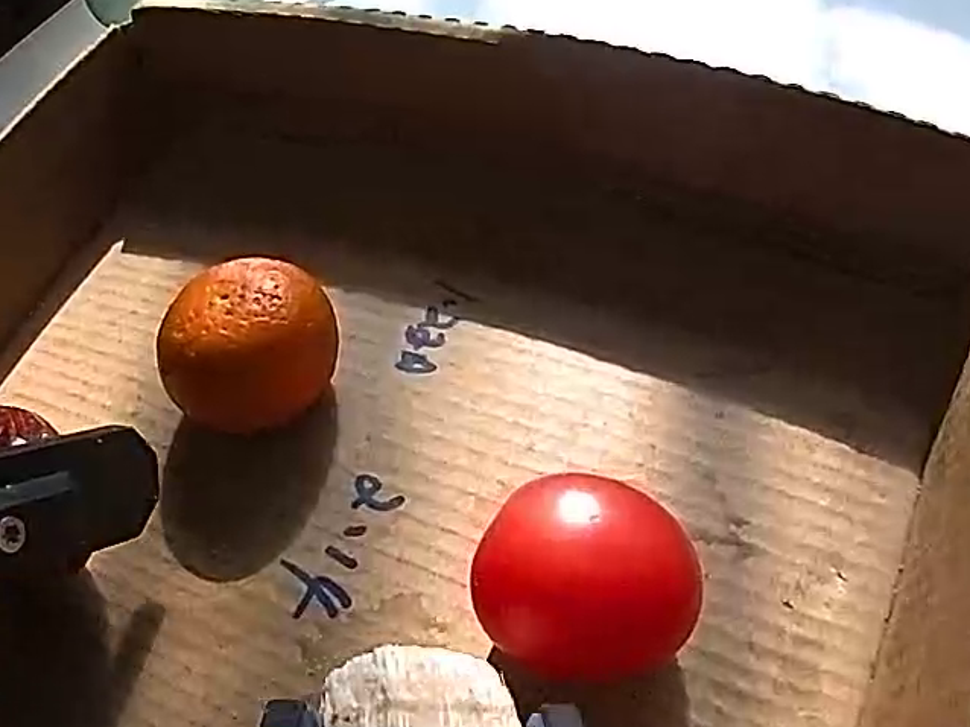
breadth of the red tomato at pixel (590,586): 0.032 m
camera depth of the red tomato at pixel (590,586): 0.120 m
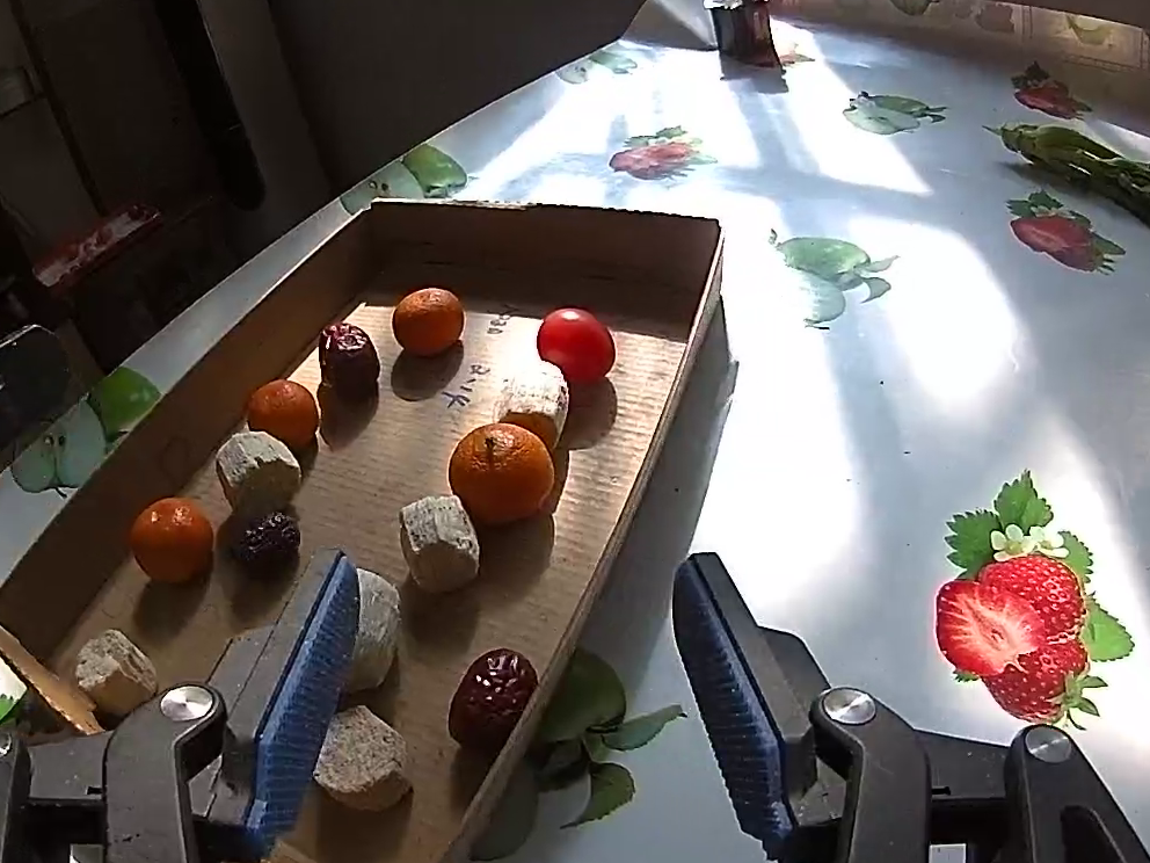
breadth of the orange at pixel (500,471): 0.035 m
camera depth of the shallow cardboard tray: 0.335 m
